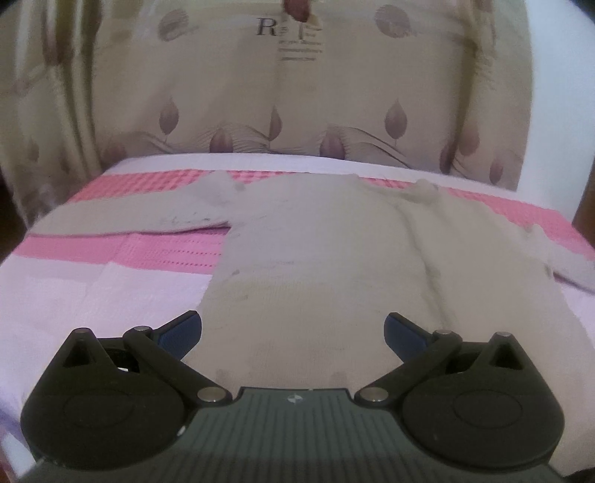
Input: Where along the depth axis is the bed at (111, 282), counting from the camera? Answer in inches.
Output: 9
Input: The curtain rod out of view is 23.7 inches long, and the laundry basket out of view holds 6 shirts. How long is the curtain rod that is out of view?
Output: 23.7 inches
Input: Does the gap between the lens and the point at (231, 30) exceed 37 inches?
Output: Nope.
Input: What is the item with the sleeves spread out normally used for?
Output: It is worn on the upper body as clothing.
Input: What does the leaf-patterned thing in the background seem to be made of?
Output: Fabric
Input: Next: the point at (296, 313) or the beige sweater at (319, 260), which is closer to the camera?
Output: point at (296, 313)
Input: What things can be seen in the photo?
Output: A beige long-sleeved garment, a pink and white cloth under it, a patterned curtain, a bit of white wall and a black and grey gripper.
